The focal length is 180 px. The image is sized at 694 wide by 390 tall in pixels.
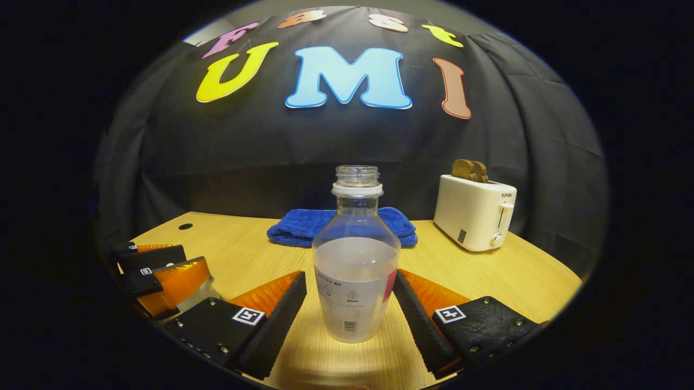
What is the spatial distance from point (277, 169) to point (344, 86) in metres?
0.314

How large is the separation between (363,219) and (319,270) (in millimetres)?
43

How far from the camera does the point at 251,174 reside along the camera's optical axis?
0.420 metres

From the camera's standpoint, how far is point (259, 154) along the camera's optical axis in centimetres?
40.3

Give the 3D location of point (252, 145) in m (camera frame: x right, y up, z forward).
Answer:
(-0.267, 0.170, 0.394)

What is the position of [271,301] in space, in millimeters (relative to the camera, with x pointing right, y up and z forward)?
(-52, -77, 86)

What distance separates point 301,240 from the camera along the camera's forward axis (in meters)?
0.324

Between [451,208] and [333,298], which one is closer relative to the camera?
[333,298]

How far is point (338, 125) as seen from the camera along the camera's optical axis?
396 mm

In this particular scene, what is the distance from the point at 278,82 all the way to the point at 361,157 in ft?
1.176

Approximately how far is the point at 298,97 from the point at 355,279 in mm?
475

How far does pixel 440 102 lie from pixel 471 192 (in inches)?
13.87

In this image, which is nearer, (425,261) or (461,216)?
(425,261)

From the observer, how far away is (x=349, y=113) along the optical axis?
38.8 centimetres

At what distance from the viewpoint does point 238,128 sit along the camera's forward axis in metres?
0.374

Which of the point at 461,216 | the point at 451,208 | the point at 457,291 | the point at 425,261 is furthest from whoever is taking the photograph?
the point at 451,208

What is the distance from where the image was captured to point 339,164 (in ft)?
1.404

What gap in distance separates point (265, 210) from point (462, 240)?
1.700ft

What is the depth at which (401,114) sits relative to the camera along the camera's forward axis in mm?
397

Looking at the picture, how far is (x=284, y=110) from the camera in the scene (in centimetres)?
37.3

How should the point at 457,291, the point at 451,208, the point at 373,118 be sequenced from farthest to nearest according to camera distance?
the point at 373,118, the point at 451,208, the point at 457,291

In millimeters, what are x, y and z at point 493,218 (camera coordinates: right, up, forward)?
(271, -40, 234)

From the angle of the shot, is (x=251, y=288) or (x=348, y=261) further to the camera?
(x=251, y=288)
